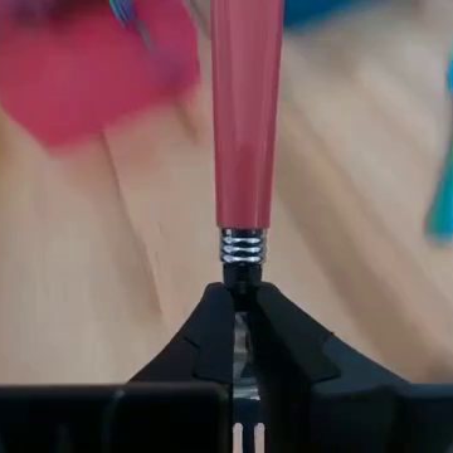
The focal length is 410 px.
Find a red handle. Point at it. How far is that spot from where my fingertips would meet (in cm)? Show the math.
Where the fingertips would meet: at (246, 298), depth ≈ 10.9 cm
Red handle: at (248, 115), depth ≈ 9.3 cm
Ahead = object depth - fingertip depth = 9.3 - 10.9 = -1.6 cm
Right of the fingertips ≈ -0.1 cm
Down from the fingertips ≈ -4.4 cm
Distance = √(ahead² + right² + down²) = √((-1.6)² + (-0.1)² + (-4.4)²) = 4.7 cm
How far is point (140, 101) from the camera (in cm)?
37.8
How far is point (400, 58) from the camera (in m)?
0.36
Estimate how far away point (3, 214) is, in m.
0.36
